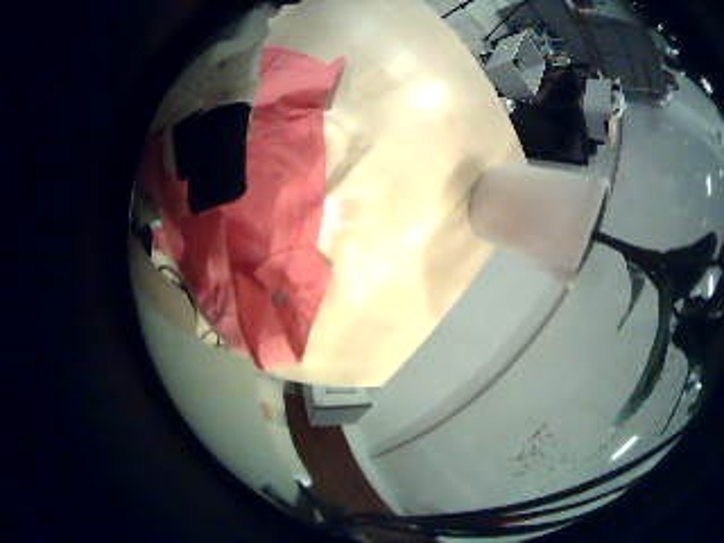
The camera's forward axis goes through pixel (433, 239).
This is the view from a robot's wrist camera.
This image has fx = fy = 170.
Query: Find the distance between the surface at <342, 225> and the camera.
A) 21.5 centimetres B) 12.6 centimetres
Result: A
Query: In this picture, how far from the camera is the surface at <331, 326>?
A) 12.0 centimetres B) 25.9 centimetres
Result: B
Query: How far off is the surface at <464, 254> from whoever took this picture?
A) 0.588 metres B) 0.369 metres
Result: B
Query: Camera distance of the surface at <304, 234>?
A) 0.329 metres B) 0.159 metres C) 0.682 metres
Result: B
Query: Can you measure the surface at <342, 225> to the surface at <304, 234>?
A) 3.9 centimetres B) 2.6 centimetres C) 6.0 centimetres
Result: C
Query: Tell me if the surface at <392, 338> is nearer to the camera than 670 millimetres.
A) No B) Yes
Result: B
